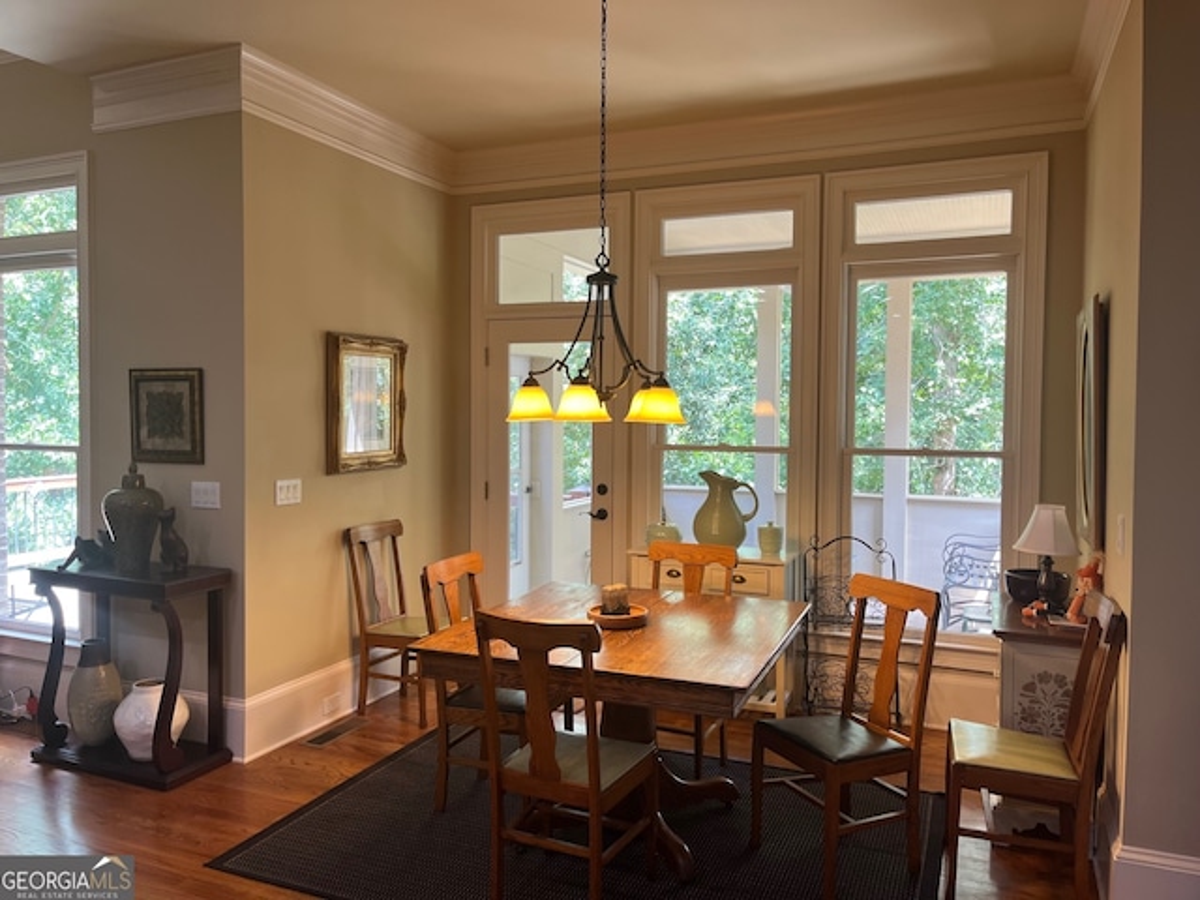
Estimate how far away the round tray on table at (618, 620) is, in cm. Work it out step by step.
Edges: (588, 618), (648, 616)
Actual span ≈ 20.9 cm
Apparent span = √((648 − 588)² + (618 − 616)²) = 60 px
Focal length ≈ 890 px
Distance from the camera = focal length × actual span ÷ apparent span = 890 × 20.9 ÷ 60 = 310.0 cm
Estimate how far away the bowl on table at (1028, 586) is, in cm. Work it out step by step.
Edges: (1004, 585), (1069, 590)
Actual span ≈ 25.0 cm
Apparent span = √((1069 − 1004)² + (590 − 585)²) = 65 px
Distance from the camera = focal length × actual span ÷ apparent span = 890 × 25.0 ÷ 65 = 342.3 cm
